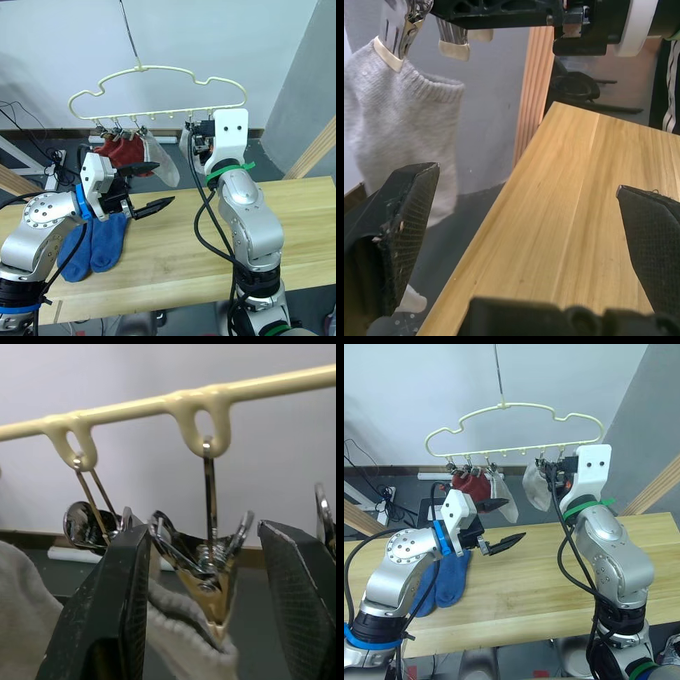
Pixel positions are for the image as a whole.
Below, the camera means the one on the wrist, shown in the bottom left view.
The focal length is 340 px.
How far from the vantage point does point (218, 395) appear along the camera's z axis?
117 mm

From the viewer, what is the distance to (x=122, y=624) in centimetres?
6.4

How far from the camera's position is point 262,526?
4.26 inches

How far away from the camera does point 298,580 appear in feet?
0.252

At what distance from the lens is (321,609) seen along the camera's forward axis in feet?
0.215

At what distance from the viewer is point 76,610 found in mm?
68

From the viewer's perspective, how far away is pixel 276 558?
94mm

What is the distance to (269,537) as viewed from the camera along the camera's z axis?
10.0cm

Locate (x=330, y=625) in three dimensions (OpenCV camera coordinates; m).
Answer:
(0.031, 0.021, 0.062)

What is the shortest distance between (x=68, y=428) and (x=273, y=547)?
9.9 cm

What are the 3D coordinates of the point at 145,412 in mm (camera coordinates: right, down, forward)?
(-9, -40, 132)

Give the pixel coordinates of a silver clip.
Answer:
(209, 571)
